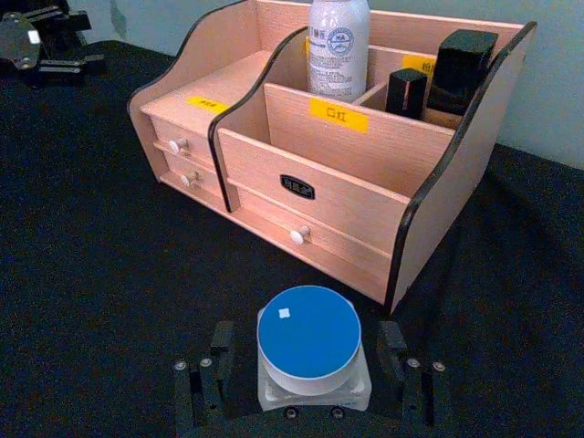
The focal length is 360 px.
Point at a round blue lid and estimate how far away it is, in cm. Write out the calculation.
Location: (308, 328)
Edges: (257, 332), (359, 332)
Apparent span = 359 - 257 = 102 px
Physical span ≈ 5.2 cm
Depth = focal length × physical span / apparent span = 360 × 5.2 / 102 = 18.4 cm
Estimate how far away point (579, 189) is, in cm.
31.9
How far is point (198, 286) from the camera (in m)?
0.284
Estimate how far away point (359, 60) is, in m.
0.263
